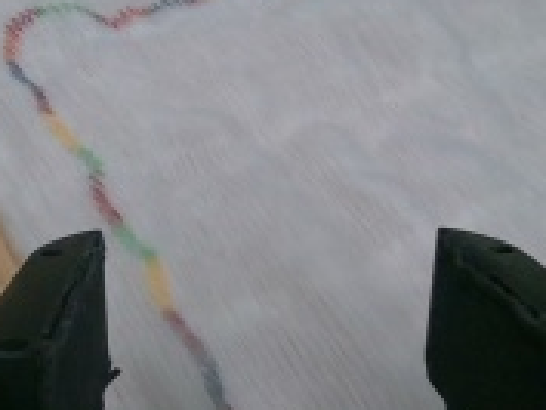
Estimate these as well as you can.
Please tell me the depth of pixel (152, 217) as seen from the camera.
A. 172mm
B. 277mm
A. 172mm

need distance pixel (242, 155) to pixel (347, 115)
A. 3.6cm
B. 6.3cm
A. 3.6cm

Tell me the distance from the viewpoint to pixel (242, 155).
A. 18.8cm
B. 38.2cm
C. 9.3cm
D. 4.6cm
A. 18.8cm

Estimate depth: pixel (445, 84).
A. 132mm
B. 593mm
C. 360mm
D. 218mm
D. 218mm

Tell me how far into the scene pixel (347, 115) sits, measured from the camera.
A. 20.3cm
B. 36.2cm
A. 20.3cm

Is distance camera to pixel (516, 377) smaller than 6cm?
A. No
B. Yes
A. No

